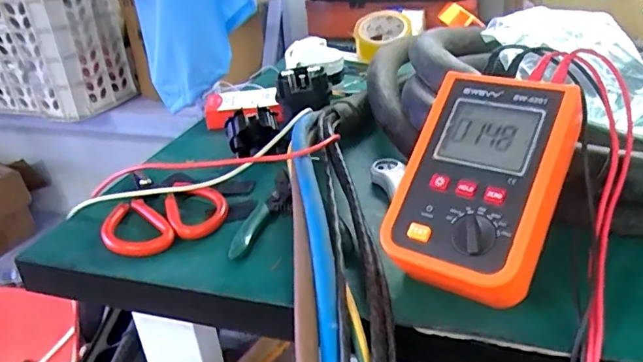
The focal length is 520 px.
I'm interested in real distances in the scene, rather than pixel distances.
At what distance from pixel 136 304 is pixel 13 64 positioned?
3.467 feet

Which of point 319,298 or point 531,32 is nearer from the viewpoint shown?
point 319,298

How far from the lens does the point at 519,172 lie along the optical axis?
0.352 meters

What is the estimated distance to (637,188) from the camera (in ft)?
1.244

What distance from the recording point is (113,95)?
118.3 centimetres

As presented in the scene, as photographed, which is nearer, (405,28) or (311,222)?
(311,222)

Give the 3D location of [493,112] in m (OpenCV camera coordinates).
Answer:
(0.128, -0.051, 0.384)

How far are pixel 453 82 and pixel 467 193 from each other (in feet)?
0.326

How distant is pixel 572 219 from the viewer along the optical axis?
1.242 ft

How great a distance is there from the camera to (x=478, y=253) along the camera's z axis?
335mm

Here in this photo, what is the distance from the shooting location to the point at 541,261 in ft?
1.233

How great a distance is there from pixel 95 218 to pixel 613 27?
2.237ft

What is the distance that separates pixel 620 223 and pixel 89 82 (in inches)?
41.97

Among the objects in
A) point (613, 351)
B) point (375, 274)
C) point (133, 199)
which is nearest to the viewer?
point (613, 351)

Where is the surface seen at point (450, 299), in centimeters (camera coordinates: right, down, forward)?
(9.6, 8.8, 38.5)

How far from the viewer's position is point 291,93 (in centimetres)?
66.2

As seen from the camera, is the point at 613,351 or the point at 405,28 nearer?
the point at 613,351

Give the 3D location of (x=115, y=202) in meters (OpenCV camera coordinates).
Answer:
(-0.213, 0.022, 0.538)

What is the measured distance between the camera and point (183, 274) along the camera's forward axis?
43.7 cm

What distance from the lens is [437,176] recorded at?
0.373m

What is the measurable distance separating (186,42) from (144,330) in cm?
49.8

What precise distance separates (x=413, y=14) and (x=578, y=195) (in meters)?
0.746

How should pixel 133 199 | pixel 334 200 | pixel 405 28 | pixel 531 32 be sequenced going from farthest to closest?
1. pixel 405 28
2. pixel 531 32
3. pixel 133 199
4. pixel 334 200
